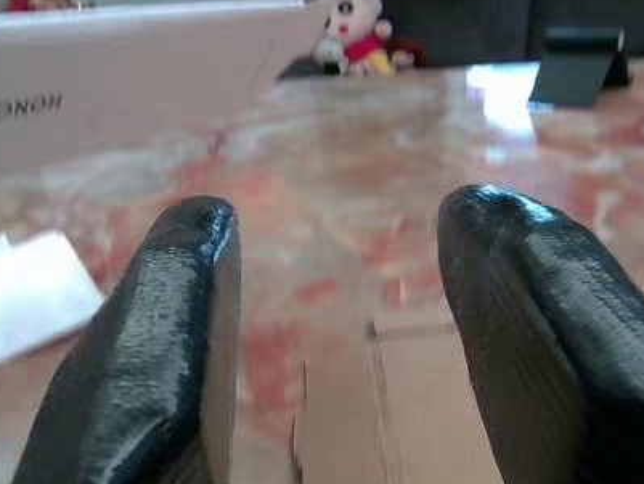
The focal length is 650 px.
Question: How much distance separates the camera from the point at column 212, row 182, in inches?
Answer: 19.5 inches

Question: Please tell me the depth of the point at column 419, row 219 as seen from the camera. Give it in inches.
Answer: 15.5 inches

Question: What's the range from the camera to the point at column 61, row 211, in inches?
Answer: 18.8 inches

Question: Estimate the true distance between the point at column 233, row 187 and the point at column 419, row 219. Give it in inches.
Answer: 6.2 inches

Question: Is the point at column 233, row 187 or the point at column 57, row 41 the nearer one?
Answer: the point at column 57, row 41

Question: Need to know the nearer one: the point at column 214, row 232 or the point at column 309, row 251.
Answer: the point at column 214, row 232

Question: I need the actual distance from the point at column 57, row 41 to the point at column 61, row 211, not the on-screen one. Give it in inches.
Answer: 13.5 inches

